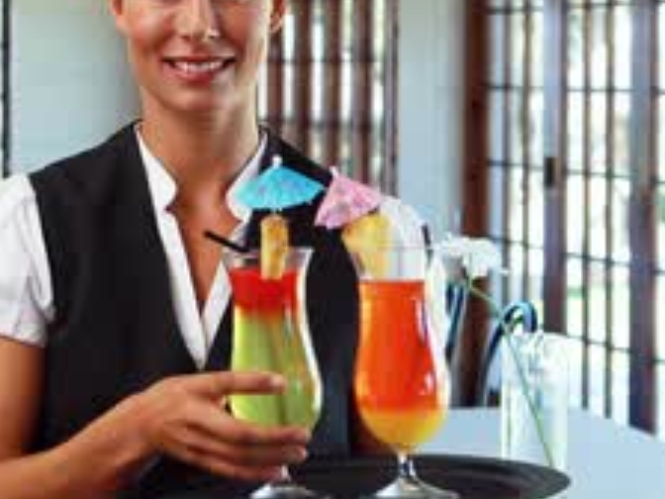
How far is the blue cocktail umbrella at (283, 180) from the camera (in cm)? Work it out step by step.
Edges: (233, 190), (324, 189)
Physical span ≈ 6.5 cm
Span in the image = √((324 - 233)² + (190 - 189)²) = 91 px
Focal length ≈ 2410 px
Depth = focal length · physical span / span in the image = 2410 · 6.5 / 91 = 172.1 cm
